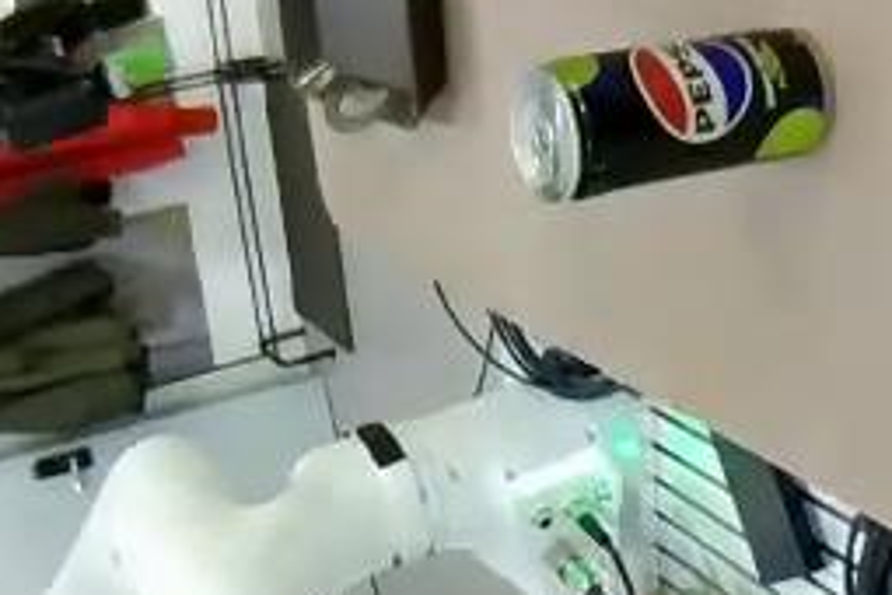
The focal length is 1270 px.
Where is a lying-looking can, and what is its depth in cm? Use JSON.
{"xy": [620, 120], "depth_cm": 43.6}
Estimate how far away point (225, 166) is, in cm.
391.6
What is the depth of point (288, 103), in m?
3.894
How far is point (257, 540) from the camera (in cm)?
90.2
